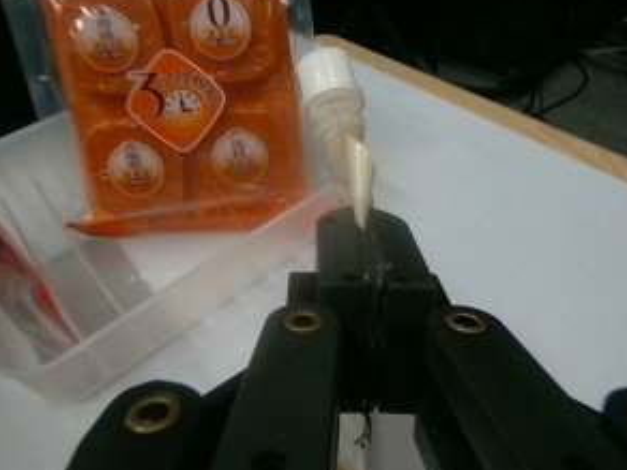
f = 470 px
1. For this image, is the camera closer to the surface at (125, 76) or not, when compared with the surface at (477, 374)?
no
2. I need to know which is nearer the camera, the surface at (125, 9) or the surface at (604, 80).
Should be the surface at (125, 9).
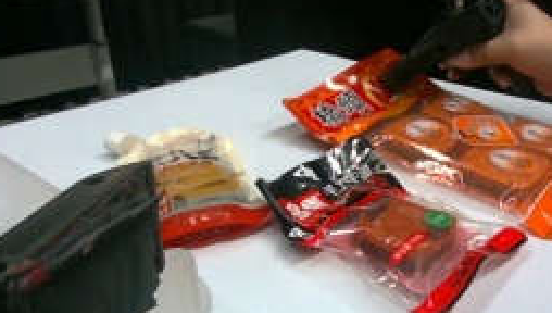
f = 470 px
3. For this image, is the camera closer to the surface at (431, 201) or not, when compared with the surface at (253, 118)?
yes
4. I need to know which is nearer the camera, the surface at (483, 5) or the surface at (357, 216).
Should be the surface at (357, 216).
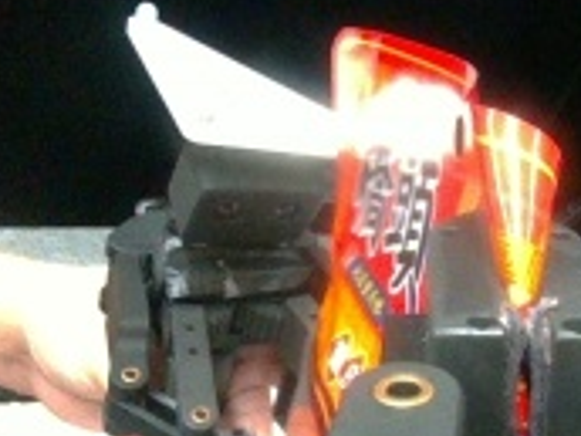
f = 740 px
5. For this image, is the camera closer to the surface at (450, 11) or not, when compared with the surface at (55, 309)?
no
